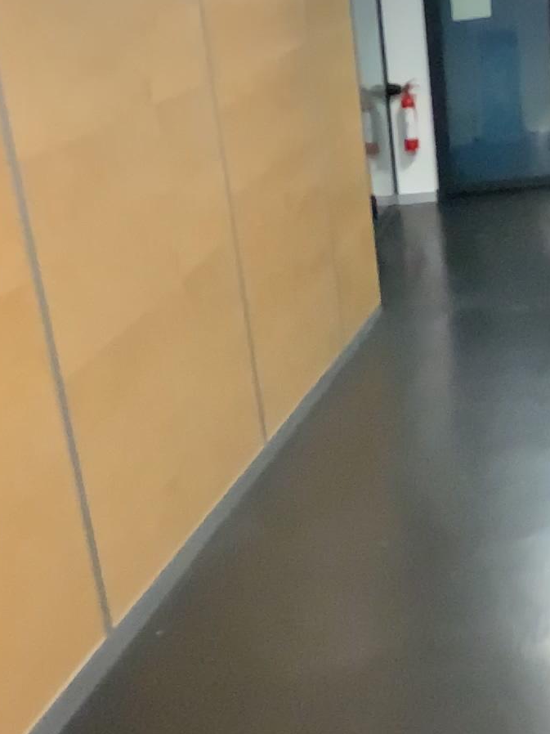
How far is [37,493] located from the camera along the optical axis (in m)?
2.87

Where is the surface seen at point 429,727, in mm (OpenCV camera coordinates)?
(323, 754, 2700)

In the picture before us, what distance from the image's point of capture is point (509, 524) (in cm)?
380

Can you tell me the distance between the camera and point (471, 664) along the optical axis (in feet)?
9.69

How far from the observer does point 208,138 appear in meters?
4.30

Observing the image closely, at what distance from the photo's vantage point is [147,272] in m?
3.66

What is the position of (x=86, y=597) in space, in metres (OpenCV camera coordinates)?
(-0.45, 0.55, 3.13)

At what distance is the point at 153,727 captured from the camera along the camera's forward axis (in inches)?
112

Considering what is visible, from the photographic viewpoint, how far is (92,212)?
329cm

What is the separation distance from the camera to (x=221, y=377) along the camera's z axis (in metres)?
4.32

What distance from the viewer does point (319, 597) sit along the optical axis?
3.46 meters

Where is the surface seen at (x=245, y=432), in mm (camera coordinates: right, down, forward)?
(-103, 230, 4607)
